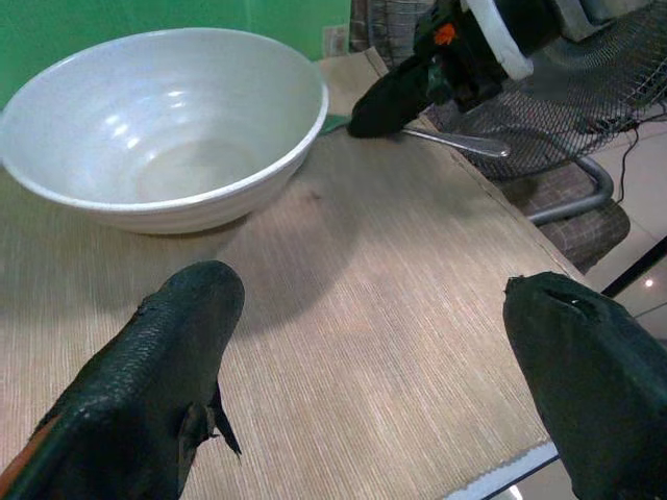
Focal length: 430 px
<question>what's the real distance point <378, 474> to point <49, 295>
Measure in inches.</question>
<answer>7.0in</answer>
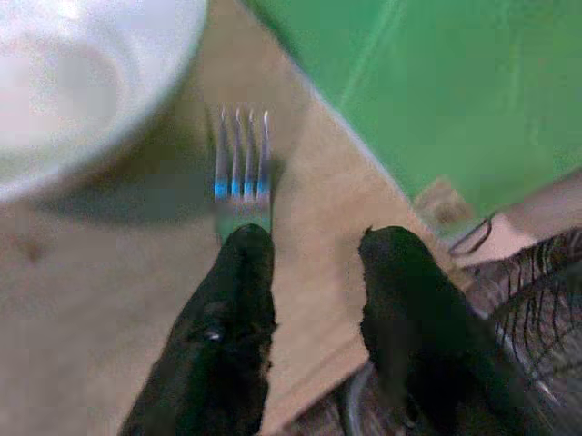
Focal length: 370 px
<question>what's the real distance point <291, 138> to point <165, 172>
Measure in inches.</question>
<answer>2.3in</answer>
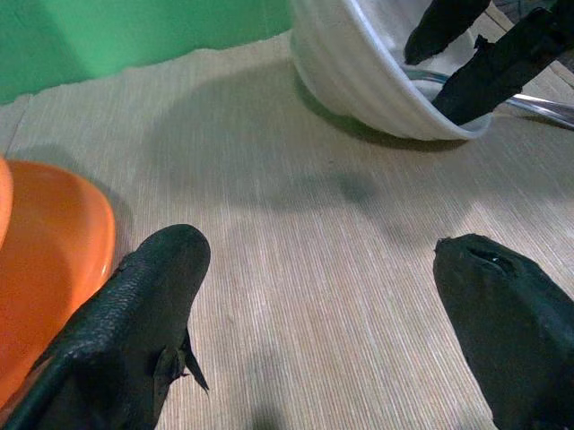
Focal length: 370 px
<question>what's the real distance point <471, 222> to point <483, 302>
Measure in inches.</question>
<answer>4.6in</answer>
